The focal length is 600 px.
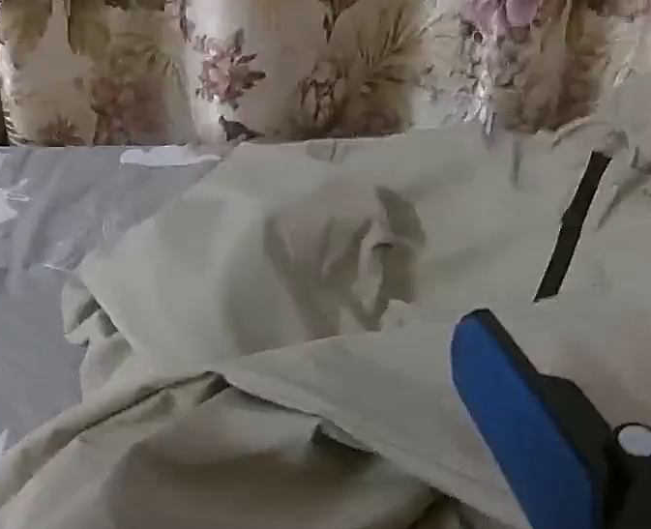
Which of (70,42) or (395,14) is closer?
(70,42)

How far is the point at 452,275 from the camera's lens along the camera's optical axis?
34.8 centimetres

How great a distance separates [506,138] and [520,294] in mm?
151

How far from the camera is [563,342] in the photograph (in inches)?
8.71

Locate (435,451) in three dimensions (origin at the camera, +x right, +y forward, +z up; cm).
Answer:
(3.1, 15.5, -5.1)

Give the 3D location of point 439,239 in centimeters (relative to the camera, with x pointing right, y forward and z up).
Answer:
(7.0, 36.0, 1.4)

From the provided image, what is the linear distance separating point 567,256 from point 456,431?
8.67 inches

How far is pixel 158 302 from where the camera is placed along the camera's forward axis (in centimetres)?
22.5

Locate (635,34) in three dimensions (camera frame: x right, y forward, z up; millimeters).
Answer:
(352, 555, 225)

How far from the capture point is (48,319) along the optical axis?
12.04 inches

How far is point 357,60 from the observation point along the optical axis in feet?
1.814

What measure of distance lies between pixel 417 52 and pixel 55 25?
0.345 meters

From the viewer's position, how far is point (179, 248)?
0.249m

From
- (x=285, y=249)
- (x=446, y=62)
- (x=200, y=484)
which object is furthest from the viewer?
(x=446, y=62)

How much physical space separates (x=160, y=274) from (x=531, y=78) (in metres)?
0.431

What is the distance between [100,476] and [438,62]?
51.5cm

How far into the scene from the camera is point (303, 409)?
0.154m

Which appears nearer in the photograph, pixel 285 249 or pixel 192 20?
pixel 285 249

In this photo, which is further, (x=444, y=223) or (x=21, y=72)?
(x=21, y=72)

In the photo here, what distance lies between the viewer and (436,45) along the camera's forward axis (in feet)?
1.788

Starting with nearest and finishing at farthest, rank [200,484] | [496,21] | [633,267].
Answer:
[200,484] < [633,267] < [496,21]

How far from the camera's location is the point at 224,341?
0.208 metres

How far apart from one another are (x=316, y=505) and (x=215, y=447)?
0.104ft
